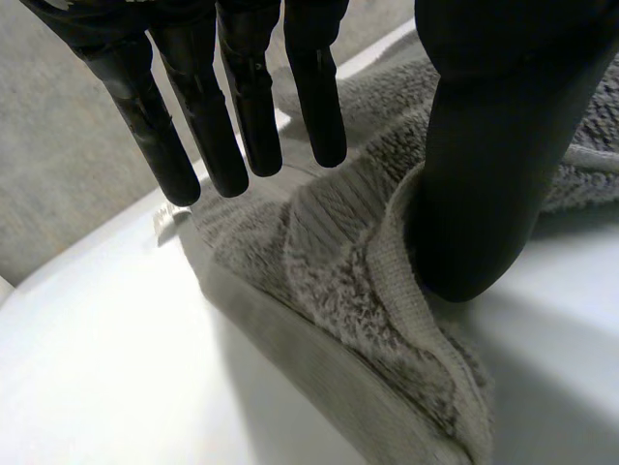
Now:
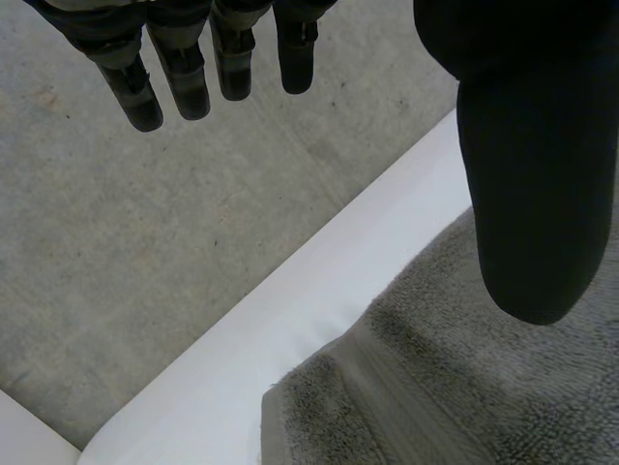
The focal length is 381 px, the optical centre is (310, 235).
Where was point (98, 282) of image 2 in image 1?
[35, 125]
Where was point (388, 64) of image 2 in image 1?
out of view
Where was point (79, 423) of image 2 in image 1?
[14, 264]
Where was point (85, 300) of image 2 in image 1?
[21, 142]
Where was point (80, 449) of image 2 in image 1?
[14, 286]
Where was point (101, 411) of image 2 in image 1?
[36, 255]
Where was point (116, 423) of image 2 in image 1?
[51, 264]
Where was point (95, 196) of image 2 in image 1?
[32, 29]
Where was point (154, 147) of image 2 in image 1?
out of view
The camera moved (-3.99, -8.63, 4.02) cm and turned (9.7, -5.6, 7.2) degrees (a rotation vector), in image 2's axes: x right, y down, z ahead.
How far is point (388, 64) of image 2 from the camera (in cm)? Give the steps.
Match in image 1: out of view, so can't triangulate
Depth by eye ≈ 69.0 cm
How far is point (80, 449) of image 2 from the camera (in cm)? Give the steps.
Match in image 1: (14, 286)
Lens distortion: small
With the camera's turn undone = (14, 286) rotated by (-9.7, 5.6, -7.2) degrees = (71, 382)
Parallax in y = 382 − 449 = -67 px
Pixels from centre = 382 − 235 = 147 px
Depth = (focal length × move down − pixels from centre × move ahead) ÷ parallax = (381 × (-8.63) − 147 × 4.02) ÷ (-67) = (-3288.03 − 590.94) ÷ (-67) = -3878.97 ÷ (-67) = 57.9 cm
